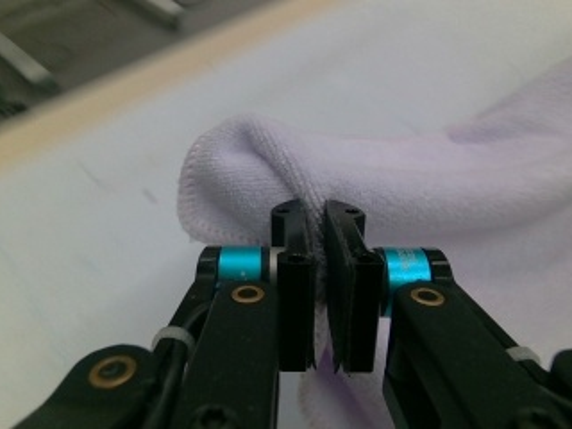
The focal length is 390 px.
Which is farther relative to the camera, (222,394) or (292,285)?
(292,285)

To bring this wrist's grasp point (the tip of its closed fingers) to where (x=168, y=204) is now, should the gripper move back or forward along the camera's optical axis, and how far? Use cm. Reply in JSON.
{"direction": "forward", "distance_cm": 14.3}

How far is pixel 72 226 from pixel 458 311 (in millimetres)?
244

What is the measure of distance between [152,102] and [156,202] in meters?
0.11

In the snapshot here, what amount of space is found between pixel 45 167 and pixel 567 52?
0.47 m

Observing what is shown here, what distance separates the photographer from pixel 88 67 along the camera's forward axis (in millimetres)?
1284

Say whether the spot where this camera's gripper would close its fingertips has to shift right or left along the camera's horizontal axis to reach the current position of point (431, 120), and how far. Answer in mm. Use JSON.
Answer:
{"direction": "right", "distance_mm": 109}

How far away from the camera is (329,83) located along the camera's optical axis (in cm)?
34.2

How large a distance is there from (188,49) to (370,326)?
0.35 metres

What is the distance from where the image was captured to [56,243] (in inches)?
9.33

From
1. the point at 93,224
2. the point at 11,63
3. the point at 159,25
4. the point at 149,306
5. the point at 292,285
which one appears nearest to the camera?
the point at 292,285

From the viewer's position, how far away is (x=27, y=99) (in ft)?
3.91

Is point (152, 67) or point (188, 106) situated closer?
point (188, 106)

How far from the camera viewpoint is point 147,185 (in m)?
0.27

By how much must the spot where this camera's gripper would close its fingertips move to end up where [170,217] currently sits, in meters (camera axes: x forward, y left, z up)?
(0.137, 0.083, 0.005)

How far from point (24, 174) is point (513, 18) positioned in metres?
0.48

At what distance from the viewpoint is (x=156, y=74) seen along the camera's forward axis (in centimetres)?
34.0

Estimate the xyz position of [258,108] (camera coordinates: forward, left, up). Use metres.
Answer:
(0.313, 0.023, 0.086)

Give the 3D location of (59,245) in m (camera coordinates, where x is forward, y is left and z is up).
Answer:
(0.236, 0.141, -0.020)

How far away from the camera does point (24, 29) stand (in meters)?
1.42

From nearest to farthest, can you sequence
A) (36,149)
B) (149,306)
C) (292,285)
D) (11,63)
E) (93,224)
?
1. (292,285)
2. (149,306)
3. (93,224)
4. (36,149)
5. (11,63)

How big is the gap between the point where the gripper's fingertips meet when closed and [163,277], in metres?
0.14

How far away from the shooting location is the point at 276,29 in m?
0.39

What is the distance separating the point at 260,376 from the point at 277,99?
0.29m

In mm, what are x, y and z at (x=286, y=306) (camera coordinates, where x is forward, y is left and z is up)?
(83, 0, -20)

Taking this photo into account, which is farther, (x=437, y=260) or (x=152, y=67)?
(x=152, y=67)

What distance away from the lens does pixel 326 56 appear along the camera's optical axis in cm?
36.8
